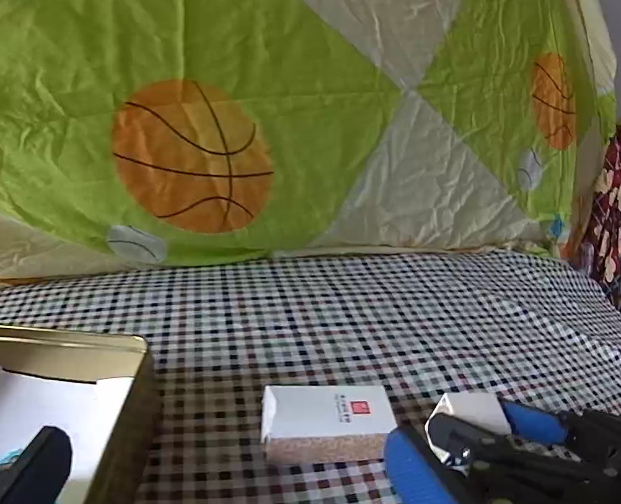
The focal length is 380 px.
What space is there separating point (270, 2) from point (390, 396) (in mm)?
359

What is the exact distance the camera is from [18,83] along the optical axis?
245mm

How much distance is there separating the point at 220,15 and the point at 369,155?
210mm

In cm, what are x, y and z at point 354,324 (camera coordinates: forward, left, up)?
(33.5, -4.1, -6.4)

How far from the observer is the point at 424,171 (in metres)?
0.442

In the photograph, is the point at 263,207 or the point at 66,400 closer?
the point at 66,400

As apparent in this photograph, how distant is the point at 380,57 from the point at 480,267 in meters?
0.288

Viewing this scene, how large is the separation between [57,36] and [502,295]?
53.3cm

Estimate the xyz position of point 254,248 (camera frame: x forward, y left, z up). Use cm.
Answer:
(41.4, 6.1, 0.4)

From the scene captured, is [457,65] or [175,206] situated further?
[457,65]

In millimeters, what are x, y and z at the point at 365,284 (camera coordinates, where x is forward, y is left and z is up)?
(405, -60, -33)

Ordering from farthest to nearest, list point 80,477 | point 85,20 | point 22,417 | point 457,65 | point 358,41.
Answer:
point 457,65 > point 358,41 > point 85,20 > point 22,417 > point 80,477

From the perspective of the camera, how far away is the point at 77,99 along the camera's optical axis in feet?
0.904

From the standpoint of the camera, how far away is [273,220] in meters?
0.397

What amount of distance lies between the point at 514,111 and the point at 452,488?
0.533 meters

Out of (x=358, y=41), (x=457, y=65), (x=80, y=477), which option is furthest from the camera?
(x=457, y=65)

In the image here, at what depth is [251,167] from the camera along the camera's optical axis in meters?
0.365

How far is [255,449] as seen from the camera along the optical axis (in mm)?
199

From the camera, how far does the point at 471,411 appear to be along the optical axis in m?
0.184

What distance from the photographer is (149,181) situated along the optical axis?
0.332m

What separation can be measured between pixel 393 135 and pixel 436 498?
0.390m

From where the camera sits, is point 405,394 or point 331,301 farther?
point 331,301

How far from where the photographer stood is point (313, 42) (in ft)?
1.117
